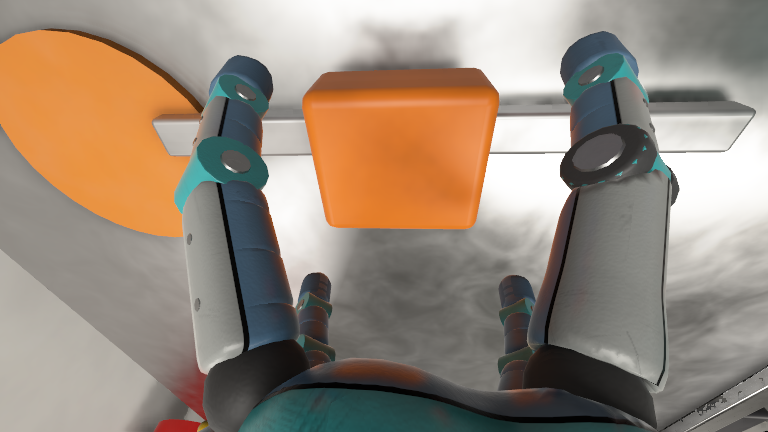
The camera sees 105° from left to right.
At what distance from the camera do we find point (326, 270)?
33.2 cm

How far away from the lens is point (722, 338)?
364 millimetres

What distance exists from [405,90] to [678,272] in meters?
0.345

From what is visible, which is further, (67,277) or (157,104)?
(67,277)

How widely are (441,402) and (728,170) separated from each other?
0.328 m

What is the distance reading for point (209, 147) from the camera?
0.060 meters

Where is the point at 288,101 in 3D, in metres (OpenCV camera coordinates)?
(-0.069, -0.083, 0.216)

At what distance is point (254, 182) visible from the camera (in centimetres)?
6.3

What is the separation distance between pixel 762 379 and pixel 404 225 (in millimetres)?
560

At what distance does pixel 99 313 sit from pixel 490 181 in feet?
1.806

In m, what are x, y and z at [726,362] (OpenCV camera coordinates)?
(0.457, 0.196, 0.397)

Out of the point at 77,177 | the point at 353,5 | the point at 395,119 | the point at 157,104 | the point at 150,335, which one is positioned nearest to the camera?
the point at 395,119

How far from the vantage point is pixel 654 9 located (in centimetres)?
17.0

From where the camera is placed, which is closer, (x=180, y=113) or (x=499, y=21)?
(x=499, y=21)

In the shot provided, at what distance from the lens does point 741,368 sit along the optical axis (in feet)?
1.326

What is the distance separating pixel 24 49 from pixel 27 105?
47mm

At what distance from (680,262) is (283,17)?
403 millimetres

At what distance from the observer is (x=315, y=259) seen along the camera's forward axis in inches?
12.67

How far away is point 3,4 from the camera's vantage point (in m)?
0.189

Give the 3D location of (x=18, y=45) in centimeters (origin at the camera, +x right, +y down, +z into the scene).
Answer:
(-24.1, -11.3, 19.7)

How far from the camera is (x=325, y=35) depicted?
0.618 feet

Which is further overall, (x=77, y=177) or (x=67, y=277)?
(x=67, y=277)

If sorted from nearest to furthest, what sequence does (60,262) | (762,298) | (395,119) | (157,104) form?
(395,119) < (157,104) < (762,298) < (60,262)
